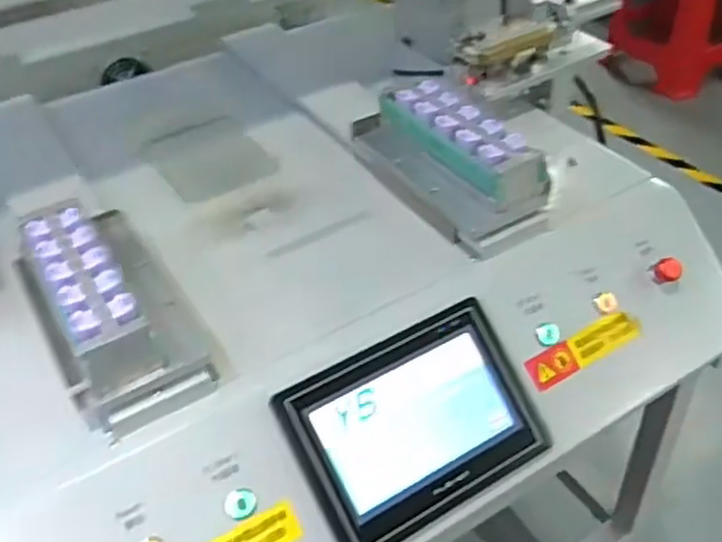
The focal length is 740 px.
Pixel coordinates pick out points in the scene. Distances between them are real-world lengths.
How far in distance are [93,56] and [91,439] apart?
27.08 inches

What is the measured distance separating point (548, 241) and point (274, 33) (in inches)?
21.61

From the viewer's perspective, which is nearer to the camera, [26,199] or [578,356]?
[578,356]

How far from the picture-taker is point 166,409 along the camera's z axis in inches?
22.02

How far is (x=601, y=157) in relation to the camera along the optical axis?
2.559 ft

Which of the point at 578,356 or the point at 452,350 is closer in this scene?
the point at 578,356

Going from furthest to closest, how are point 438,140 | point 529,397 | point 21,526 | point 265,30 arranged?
1. point 265,30
2. point 438,140
3. point 529,397
4. point 21,526

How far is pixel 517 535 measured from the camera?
1.183 meters

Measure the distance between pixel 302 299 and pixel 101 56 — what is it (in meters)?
0.589

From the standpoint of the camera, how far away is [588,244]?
2.313 ft

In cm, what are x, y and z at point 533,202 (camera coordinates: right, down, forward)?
(15.4, -6.1, 66.4)

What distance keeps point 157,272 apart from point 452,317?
258mm

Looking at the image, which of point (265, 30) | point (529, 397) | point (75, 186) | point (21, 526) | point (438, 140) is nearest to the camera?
point (21, 526)

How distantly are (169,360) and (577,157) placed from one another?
0.471 metres

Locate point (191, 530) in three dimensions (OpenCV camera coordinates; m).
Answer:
(-0.121, 0.187, 0.534)

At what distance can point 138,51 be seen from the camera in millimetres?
1083

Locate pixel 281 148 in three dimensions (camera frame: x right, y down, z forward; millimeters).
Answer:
(-86, -135, 822)

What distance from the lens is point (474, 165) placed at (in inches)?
26.33

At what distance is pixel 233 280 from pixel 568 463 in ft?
2.426

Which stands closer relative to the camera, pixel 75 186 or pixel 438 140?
pixel 438 140

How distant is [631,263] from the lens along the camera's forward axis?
69.7 centimetres

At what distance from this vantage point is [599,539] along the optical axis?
1174mm

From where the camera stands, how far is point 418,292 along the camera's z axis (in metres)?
0.671
